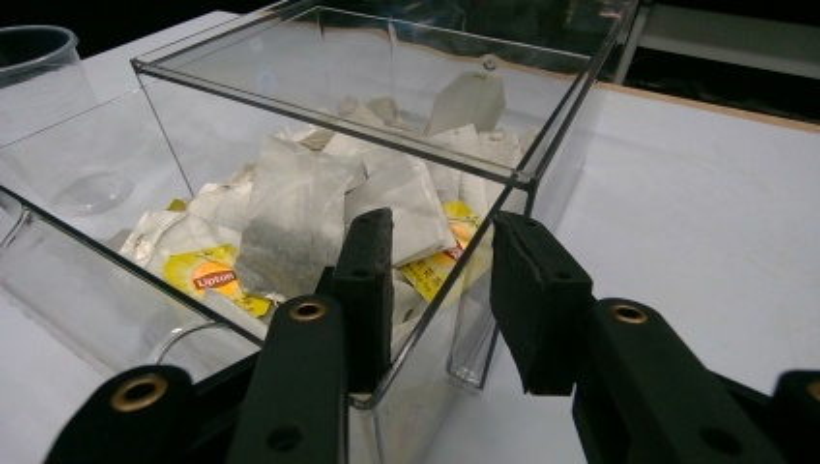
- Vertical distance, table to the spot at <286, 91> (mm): 74
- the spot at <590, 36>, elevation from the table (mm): 87
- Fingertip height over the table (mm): 91
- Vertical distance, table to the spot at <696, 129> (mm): 0
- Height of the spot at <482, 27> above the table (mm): 81
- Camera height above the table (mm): 175
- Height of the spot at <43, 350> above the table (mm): 0
